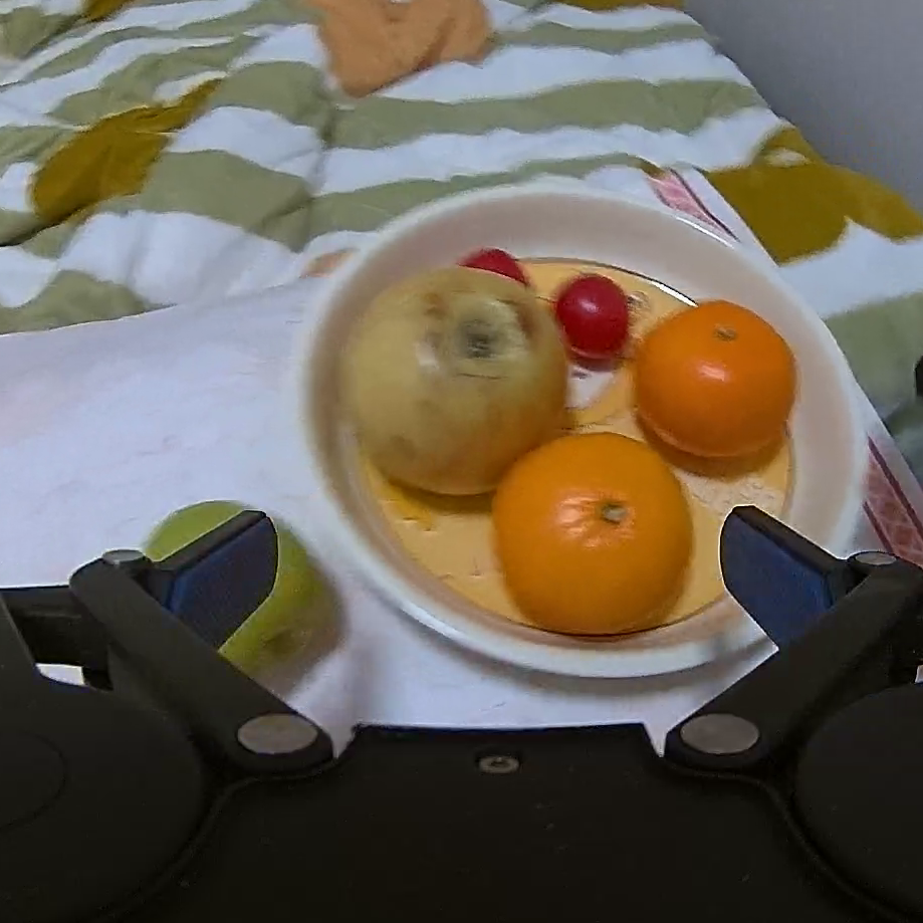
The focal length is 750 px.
I need the width of the small orange at (591, 511). Approximately 5.4 cm
